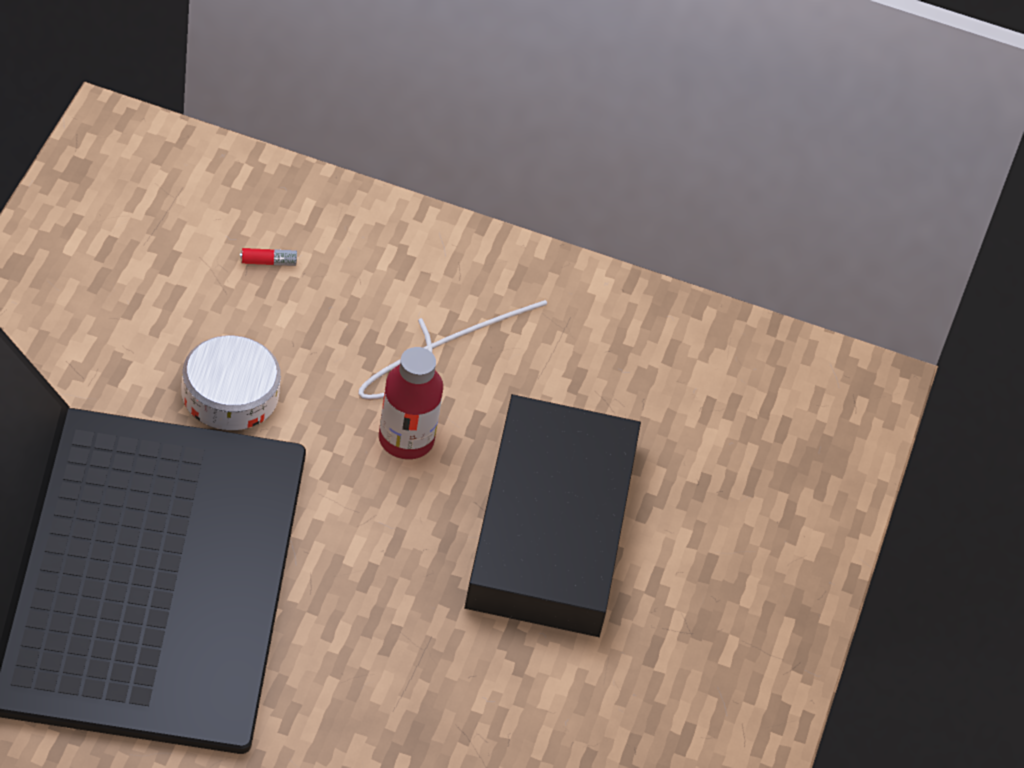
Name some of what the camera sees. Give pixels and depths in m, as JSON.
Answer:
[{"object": "laptop", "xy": [136, 567], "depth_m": 2.373}, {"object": "box", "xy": [554, 516], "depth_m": 2.428}]

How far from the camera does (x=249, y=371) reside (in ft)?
8.166

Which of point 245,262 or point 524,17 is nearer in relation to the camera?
point 245,262

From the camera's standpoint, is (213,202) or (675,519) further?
(213,202)

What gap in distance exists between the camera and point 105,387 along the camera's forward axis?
2503 mm

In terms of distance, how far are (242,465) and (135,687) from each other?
0.797 ft

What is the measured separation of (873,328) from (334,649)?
92.9 cm

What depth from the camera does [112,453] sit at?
2.444 m

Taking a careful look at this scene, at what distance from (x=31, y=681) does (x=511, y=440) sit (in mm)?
465

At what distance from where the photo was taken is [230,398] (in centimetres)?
246.8

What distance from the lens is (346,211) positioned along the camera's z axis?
2.669m

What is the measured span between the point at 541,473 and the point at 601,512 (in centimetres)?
6.3

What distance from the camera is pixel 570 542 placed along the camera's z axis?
2.412 m

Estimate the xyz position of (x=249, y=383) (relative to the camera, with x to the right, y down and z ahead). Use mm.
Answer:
(-227, 0, 2481)

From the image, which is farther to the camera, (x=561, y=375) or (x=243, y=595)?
(x=561, y=375)

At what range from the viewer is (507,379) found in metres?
2.565

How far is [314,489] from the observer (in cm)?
246.1

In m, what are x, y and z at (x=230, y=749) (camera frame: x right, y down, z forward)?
(-0.224, 0.290, 2.280)
